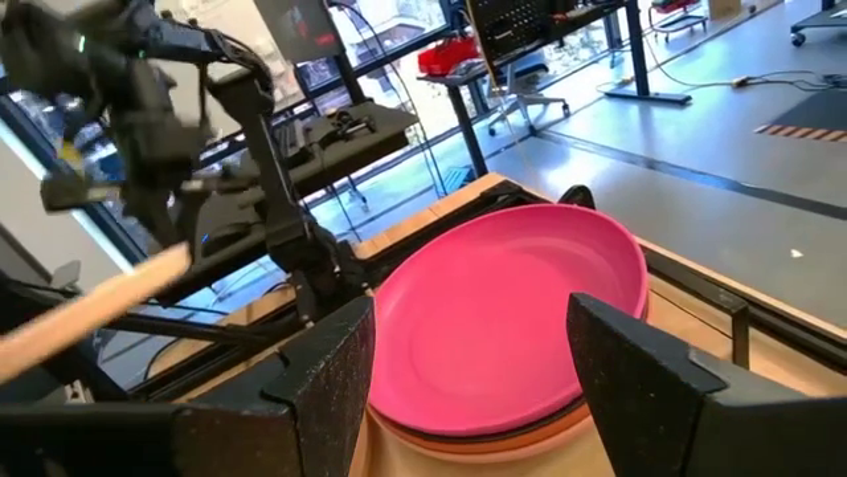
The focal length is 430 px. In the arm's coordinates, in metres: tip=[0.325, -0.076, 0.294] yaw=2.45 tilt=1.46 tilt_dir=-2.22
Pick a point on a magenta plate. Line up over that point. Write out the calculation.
Magenta plate: at (503, 318)
Spot straight below the gripper: below the image
Gap right in the image: about -0.006 m
Gap up in the image: about 0.148 m
Image right, in the arm's axes = (cos(yaw), sin(yaw)) = (cos(2.45), sin(2.45)) = (-0.770, 0.638)
Image up, in the arm's axes = (-sin(yaw), cos(yaw)) = (-0.638, -0.770)
Move = gap right * image right + gap up * image up = -0.006 * (-0.770, 0.638) + 0.148 * (-0.638, -0.770) = (-0.090, -0.118) m
New position = tip + move = (0.325, -0.076) + (-0.090, -0.118) = (0.235, -0.194) m
Distance to move = sqrt((-0.090)^2 + (-0.118)^2) = 0.148 m
Lined up to begin with (within 0.02 m)? 0.148 >= 0.02, so no
